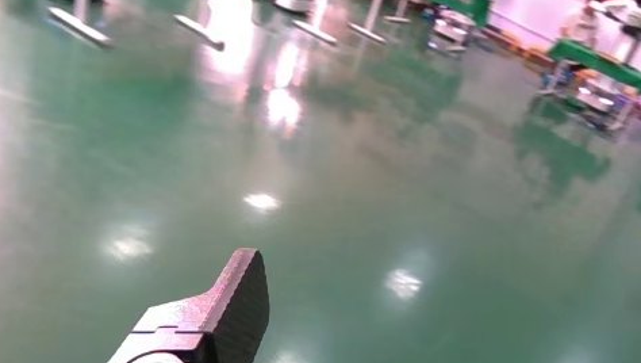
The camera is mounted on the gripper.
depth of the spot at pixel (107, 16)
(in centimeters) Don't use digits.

three hundred eighty-eight centimetres

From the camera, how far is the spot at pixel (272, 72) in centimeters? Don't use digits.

three hundred eighty-two centimetres

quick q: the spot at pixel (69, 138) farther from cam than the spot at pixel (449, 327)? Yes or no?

yes

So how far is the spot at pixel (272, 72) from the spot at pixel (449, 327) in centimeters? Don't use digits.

two hundred twenty-seven centimetres

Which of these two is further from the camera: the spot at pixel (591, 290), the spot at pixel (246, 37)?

the spot at pixel (246, 37)

